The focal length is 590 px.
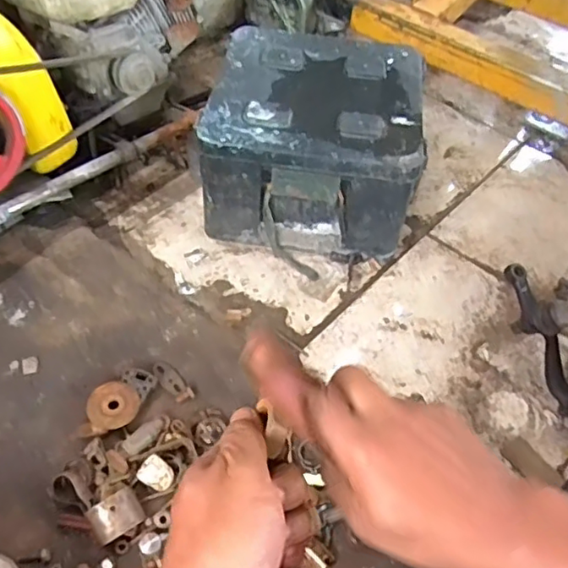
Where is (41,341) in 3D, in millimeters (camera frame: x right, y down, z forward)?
(-370, 88, 897)

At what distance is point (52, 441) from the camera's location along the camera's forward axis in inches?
32.11

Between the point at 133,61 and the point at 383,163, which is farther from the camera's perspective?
the point at 133,61

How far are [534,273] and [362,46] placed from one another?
0.520 meters

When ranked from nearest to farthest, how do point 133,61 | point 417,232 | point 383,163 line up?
point 383,163 → point 133,61 → point 417,232

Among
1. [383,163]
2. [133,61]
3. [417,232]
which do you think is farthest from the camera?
[417,232]

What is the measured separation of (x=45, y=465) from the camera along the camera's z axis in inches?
31.22

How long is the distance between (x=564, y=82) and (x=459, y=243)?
1.248ft

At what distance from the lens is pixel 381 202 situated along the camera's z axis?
3.102ft

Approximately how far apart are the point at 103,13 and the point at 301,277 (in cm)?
53.7

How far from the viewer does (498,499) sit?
29.2 cm

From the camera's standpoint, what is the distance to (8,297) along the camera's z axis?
940 millimetres

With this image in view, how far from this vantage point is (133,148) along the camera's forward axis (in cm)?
104.8

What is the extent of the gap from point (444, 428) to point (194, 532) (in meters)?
0.143

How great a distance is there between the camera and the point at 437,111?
130.5cm

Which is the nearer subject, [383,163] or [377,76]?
[383,163]

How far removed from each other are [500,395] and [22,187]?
33.82 inches

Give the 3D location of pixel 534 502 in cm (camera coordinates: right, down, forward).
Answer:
(12.4, 10.8, 29.2)

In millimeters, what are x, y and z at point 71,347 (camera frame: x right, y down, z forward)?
(-324, 97, 895)

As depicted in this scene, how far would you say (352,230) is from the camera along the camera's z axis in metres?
1.012

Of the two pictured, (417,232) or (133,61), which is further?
(417,232)

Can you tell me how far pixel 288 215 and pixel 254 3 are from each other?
2.248 feet

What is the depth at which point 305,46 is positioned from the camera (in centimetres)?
105.9
